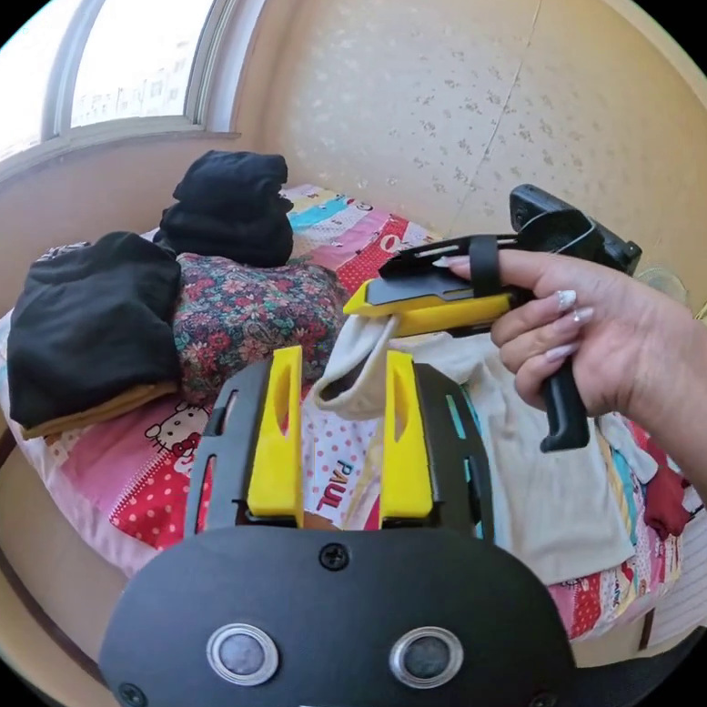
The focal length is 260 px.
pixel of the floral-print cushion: (256,316)
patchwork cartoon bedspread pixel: (180,468)
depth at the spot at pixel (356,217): 124 centimetres.
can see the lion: No.
